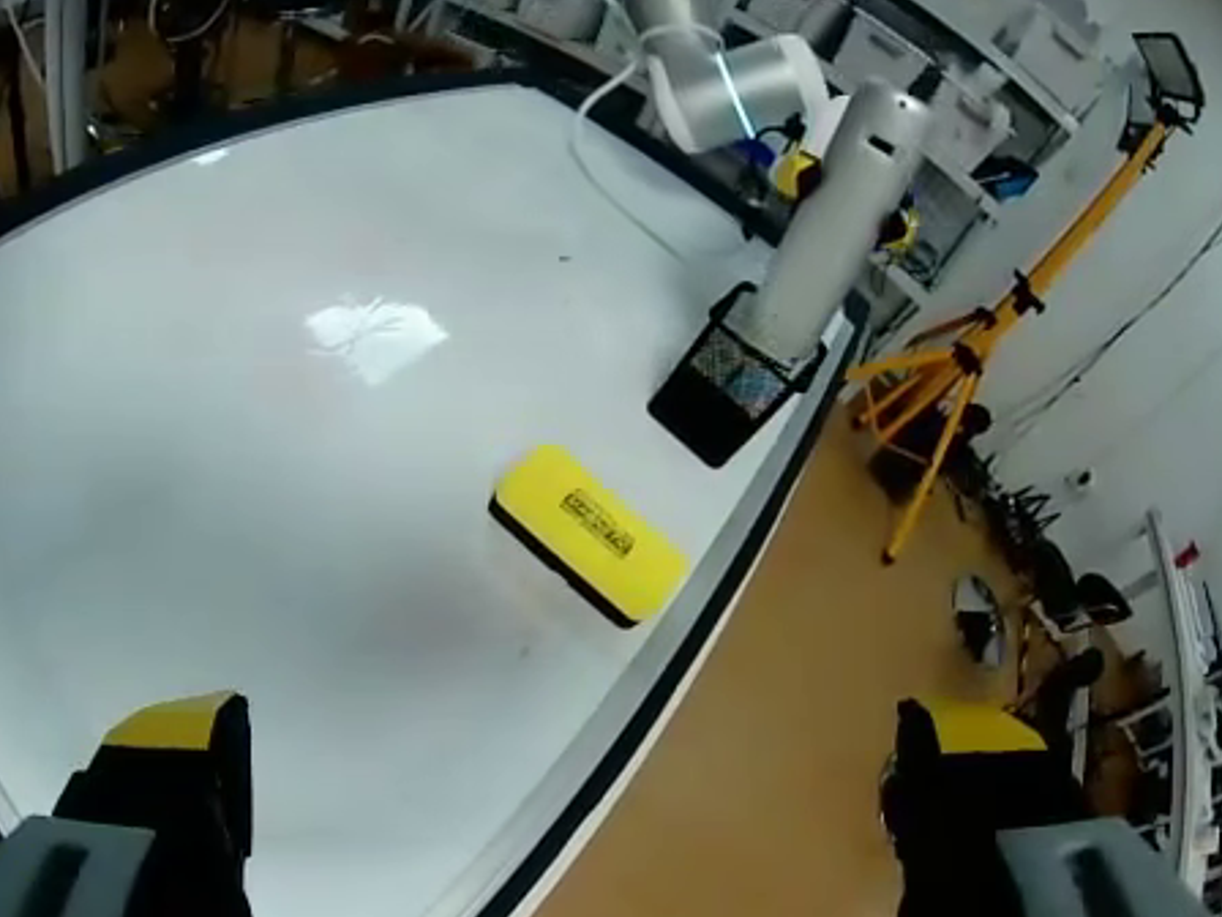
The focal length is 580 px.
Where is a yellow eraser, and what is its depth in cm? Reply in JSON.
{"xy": [574, 525], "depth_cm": 30.7}
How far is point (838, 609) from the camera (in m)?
1.452
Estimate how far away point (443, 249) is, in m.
0.438
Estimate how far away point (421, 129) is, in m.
0.547
